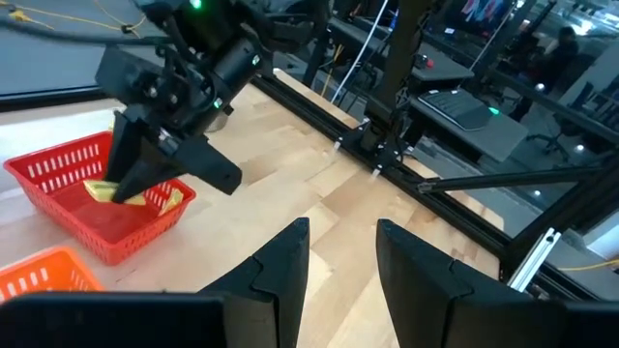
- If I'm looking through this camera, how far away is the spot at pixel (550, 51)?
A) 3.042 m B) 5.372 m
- A)
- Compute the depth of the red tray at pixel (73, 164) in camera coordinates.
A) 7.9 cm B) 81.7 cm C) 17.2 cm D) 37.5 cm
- D)
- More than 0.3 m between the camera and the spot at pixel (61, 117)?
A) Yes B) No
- A)
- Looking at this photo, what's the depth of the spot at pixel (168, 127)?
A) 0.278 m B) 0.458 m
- A)
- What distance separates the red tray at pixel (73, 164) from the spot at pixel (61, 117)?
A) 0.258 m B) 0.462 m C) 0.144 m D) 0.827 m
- C)
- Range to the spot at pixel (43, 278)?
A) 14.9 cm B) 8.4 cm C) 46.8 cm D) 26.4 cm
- D)
